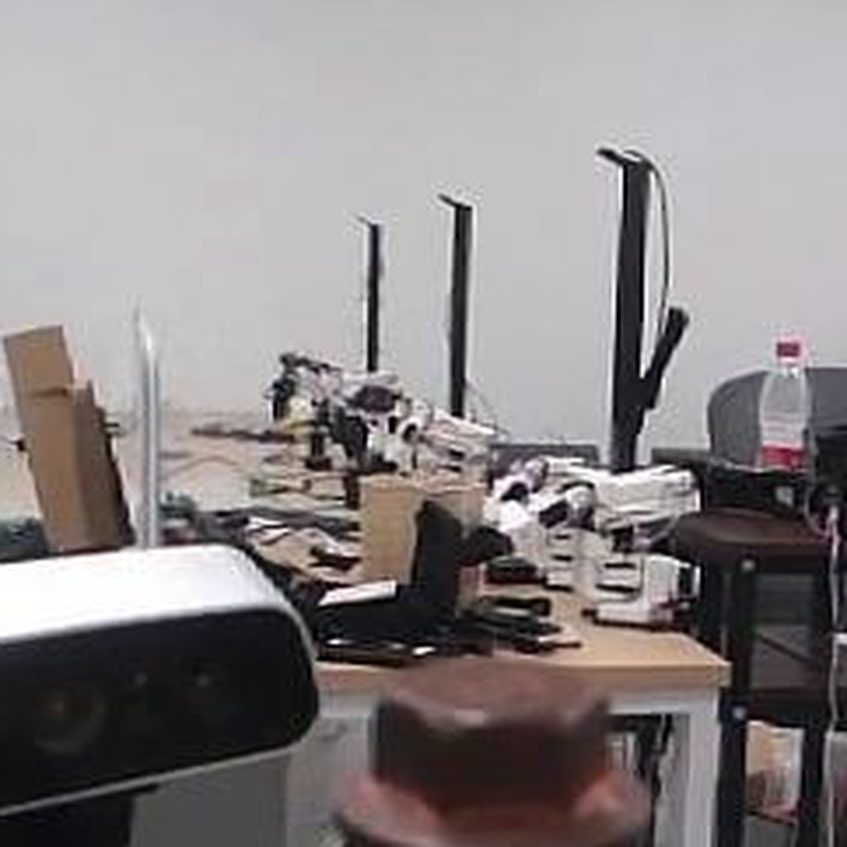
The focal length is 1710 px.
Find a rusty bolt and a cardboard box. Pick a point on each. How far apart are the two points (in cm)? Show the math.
Rusty bolt: at (495, 761), depth ≈ 10.6 cm
Cardboard box: at (68, 435), depth ≈ 216.9 cm
Gap across the image ≈ 54.2 cm
Depth gap = 216.9 - 10.6 = 206.3 cm
Straight-line distance = sqrt(gap across the image^2 + depth gap^2) = sqrt(54.2^2 + 206.3^2) = 213.3 cm
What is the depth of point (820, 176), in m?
4.278
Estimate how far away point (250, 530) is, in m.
2.375
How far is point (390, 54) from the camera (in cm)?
405.7
